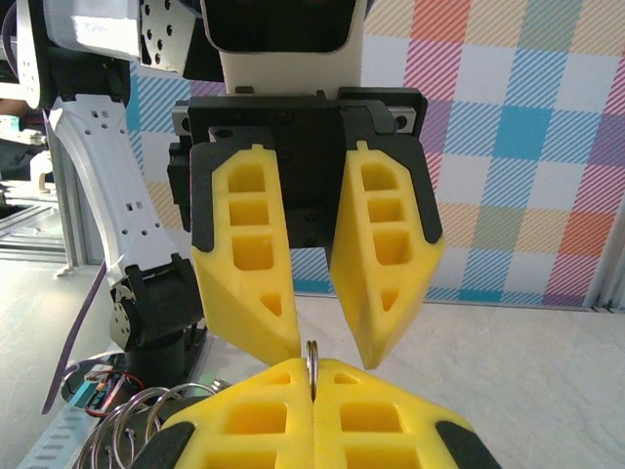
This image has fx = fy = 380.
<question>How do the point at x=539, y=253 and the point at x=580, y=444 compare, which is closer to the camera?
A) the point at x=580, y=444
B) the point at x=539, y=253</question>
<answer>A</answer>
<question>How do the point at x=394, y=39 and the point at x=269, y=157 compare, which is closer to the camera?
A) the point at x=394, y=39
B) the point at x=269, y=157</question>
<answer>B</answer>
<question>How do the point at x=297, y=78 and the point at x=572, y=129 compare, which is closer to the camera?
A) the point at x=297, y=78
B) the point at x=572, y=129</question>
<answer>A</answer>
